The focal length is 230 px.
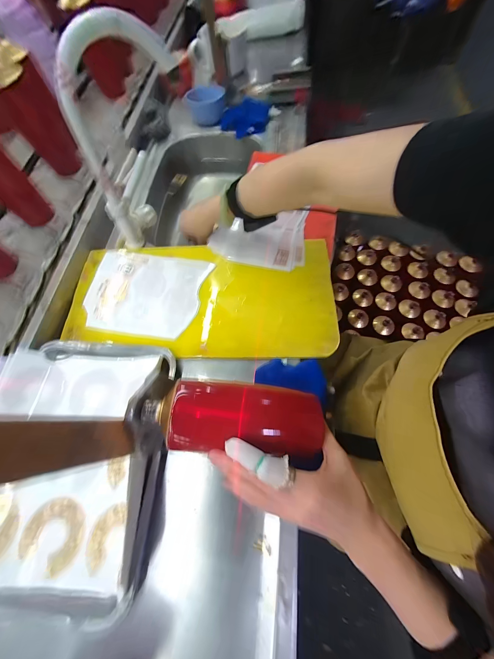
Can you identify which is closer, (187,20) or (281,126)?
(281,126)

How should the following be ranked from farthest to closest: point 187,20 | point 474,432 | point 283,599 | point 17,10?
1. point 187,20
2. point 17,10
3. point 283,599
4. point 474,432

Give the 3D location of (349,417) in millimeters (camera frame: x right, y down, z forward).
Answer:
(174, 149, 386)

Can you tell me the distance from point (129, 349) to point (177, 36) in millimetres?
1323

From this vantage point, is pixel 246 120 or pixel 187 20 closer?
pixel 246 120

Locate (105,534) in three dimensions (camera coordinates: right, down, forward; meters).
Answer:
(-0.194, 0.282, 0.311)

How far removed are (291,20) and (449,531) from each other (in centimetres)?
151.6

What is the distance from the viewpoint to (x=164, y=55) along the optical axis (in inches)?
13.07

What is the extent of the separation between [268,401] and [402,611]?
0.224 m

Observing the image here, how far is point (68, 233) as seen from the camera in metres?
0.498

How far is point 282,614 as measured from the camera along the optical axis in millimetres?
266

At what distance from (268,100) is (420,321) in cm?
89.1

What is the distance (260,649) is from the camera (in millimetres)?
264

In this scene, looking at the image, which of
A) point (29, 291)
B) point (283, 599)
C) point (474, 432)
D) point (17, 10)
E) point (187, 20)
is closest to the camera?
point (474, 432)

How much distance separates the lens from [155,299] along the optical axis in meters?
0.434

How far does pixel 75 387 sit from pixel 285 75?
0.978 meters

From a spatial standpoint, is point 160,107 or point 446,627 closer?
point 446,627

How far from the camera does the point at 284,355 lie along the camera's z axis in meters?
0.384

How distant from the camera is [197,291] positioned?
43.7 cm

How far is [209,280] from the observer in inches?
17.56

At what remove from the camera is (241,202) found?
36.9 cm

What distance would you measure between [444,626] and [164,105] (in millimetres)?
1099

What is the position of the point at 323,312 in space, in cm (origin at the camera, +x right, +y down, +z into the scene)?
(13.6, -3.0, 40.2)
